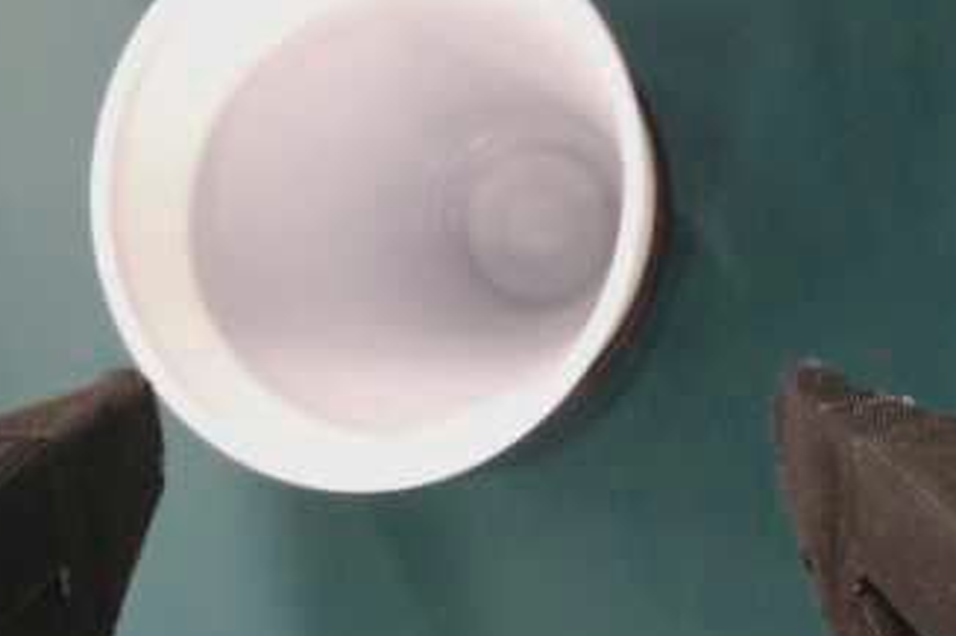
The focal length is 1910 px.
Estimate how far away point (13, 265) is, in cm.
35.0
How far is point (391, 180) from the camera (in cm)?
31.5
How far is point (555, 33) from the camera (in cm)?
26.8
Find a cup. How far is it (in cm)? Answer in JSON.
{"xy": [376, 171], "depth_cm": 31.1}
